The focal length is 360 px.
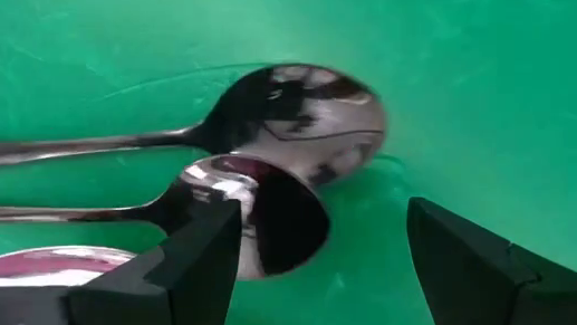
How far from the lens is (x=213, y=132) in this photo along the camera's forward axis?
11.8cm

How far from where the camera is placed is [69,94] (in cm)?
12.0

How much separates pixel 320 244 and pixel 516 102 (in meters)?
0.080

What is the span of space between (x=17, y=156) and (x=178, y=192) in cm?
5.7

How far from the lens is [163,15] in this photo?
0.118 meters

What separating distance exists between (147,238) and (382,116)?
0.088m

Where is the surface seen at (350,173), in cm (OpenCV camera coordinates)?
(2.0, 0.4, 12.0)

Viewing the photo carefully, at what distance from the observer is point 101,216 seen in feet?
0.397

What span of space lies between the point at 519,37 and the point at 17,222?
7.08 inches

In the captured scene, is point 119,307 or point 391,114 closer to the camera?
point 119,307

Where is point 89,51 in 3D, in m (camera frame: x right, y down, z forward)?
(-0.066, -0.037, 0.119)

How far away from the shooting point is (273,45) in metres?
0.119

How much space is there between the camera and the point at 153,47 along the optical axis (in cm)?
11.9

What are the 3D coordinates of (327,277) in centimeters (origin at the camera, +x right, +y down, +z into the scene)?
(1.3, 3.9, 12.3)

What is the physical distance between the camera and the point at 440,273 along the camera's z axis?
0.287ft

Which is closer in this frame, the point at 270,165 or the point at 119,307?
the point at 119,307

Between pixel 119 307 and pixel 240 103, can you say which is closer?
pixel 119 307

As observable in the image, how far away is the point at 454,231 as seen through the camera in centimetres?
8.2

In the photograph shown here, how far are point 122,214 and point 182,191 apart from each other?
2.3 centimetres

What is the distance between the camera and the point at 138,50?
0.119 metres

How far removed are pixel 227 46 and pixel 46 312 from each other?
0.099m
